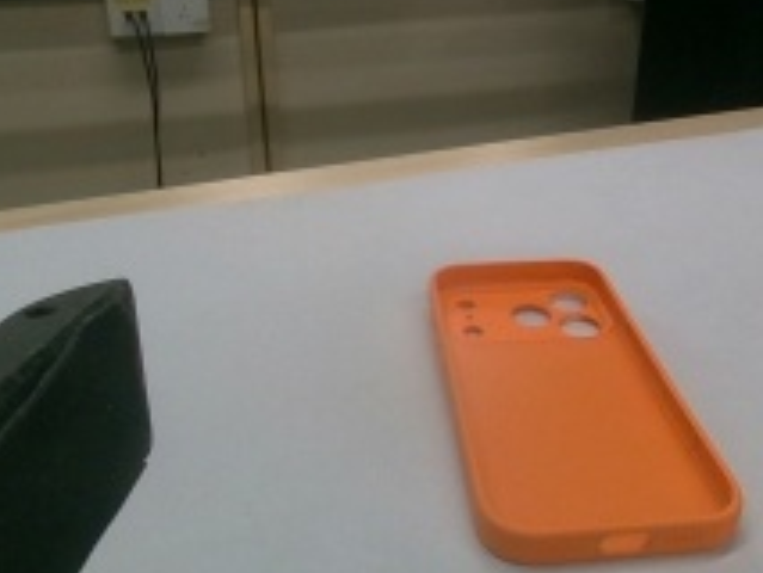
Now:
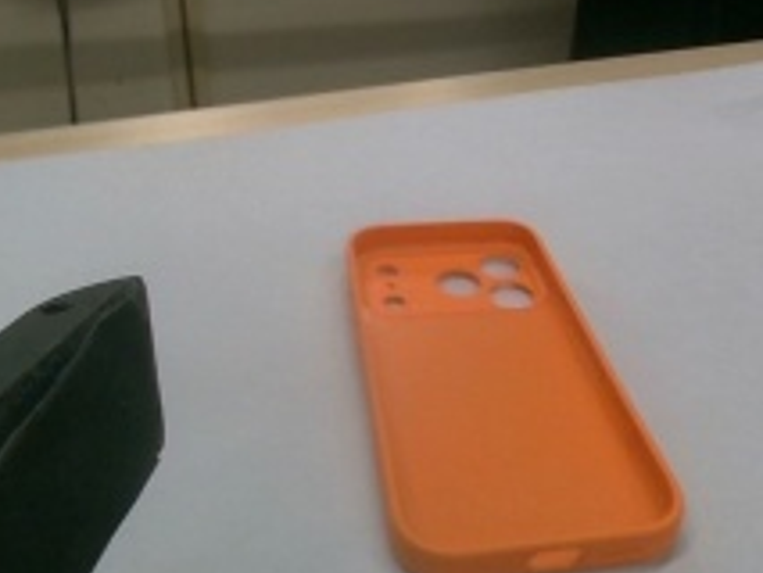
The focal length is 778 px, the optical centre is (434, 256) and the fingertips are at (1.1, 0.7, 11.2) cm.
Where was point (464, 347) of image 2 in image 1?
[538, 369]
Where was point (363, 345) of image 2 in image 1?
[446, 366]
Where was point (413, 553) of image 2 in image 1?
[496, 533]
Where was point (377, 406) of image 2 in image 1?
[461, 414]
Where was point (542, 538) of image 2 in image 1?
[612, 523]
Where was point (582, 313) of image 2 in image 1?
[646, 341]
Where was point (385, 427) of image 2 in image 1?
[468, 431]
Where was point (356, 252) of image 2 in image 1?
[437, 288]
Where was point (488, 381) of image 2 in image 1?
[561, 397]
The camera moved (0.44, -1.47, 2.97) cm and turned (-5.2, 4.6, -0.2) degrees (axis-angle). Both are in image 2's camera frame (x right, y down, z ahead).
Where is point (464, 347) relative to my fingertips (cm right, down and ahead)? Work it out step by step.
In image 1: (538, 369)
Lens distortion: small
With the camera's turn undone = (538, 369) rotated by (5.2, -4.6, 0.2) degrees = (474, 297)
Disparity in y = 297 - 347 = -50 px
Pixels from centre = 297 - 256 = 41 px
Depth = (focal length * move down - pixels from centre * move ahead) / disparity = (778 * (-1.47) - 41 * 2.97) / (-50) = (-1143.66 - 121.77) / (-50) = -1265.43 / (-50) = 25.3 cm
Right of the camera = (x - centre x) * depth / focal length = (464 - 434) * 25.3 / 778 = 1.0 cm
Down from the camera = (y - centre y) * depth / focal length = (347 - 256) * 25.3 / 778 = 3.0 cm
From the fingertips = (right, down, depth) - fingertips = (1.0, 3.0, 25.3) - (1.1, 0.7, 11.2) = (-0.1, 2.3, 14.1) cm
Between the fingers? no
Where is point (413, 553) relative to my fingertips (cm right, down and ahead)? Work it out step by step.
In image 1: (496, 533)
Lens distortion: small
With the camera's turn undone = (496, 533) rotated by (5.2, -4.6, 0.2) degrees = (432, 455)
Disparity in y = 455 - 553 = -98 px
Pixels from centre = 455 - 256 = 199 px
Depth = (focal length * move down - pixels from centre * move ahead) / disparity = (778 * (-1.47) - 199 * 2.97) / (-98) = (-1143.66 - 591.03) / (-98) = -1734.69 / (-98) = 17.7 cm
Right of the camera = (x - centre x) * depth / focal length = (413 - 434) * 17.7 / 778 = -0.5 cm
Down from the camera = (y - centre y) * depth / focal length = (553 - 256) * 17.7 / 778 = 6.8 cm
From the fingertips = (right, down, depth) - fingertips = (-0.5, 6.8, 17.7) - (1.1, 0.7, 11.2) = (-1.6, 6.1, 6.5) cm
Between the fingers? no
